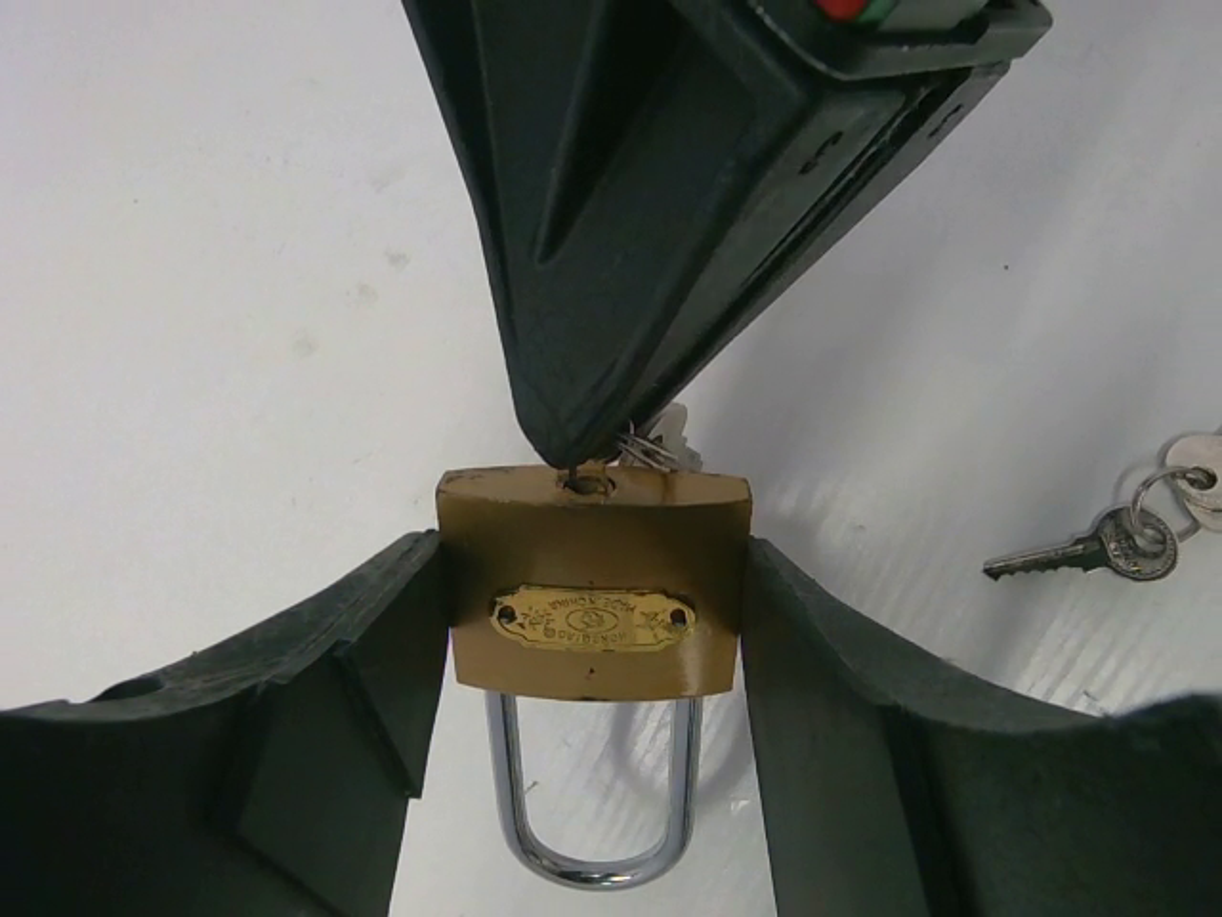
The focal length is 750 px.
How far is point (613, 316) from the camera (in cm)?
10.4
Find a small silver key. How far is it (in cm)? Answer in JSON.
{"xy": [1114, 549], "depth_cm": 18.6}
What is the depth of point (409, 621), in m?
0.114
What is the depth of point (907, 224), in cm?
21.0
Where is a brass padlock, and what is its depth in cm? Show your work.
Pixel: (596, 577)
Opposite edges: (593, 467), (593, 700)
Size in pixels = 700 − 467 = 233 px
True size ≈ 4.5 cm
Depth = focal length × true size / size in pixels = 750 × 4.5 / 233 = 14.5 cm
